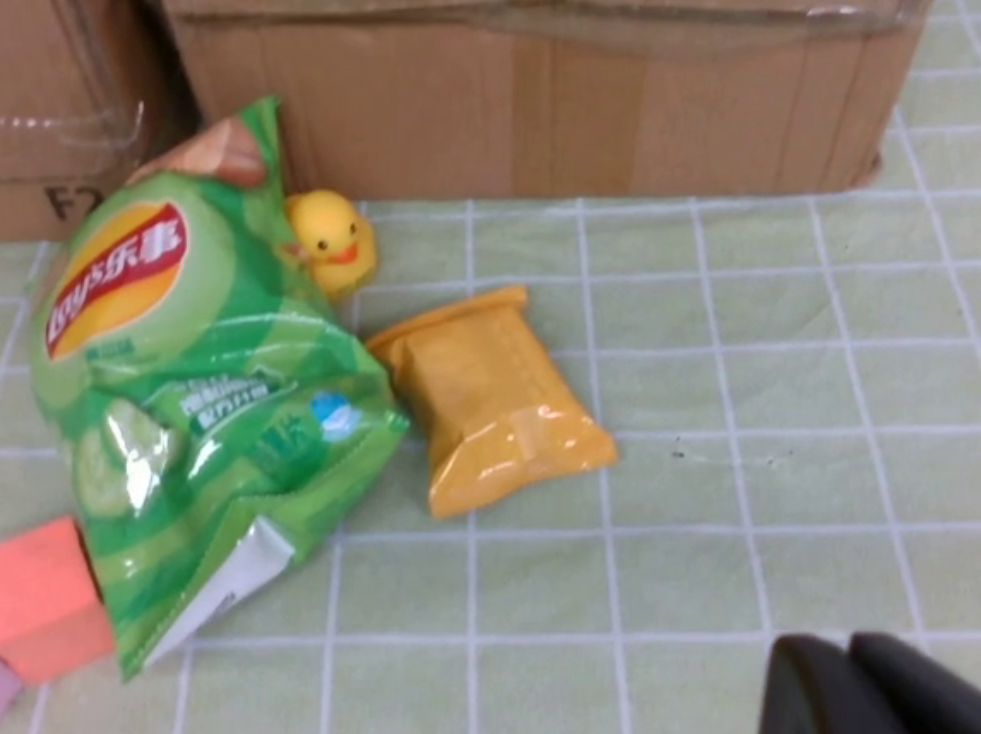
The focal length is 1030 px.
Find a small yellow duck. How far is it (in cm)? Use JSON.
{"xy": [336, 238], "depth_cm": 41.0}
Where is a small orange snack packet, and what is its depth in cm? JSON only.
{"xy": [492, 402], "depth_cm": 36.8}
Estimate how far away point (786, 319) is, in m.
0.413
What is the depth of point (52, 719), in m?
0.343
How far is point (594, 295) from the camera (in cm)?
42.7
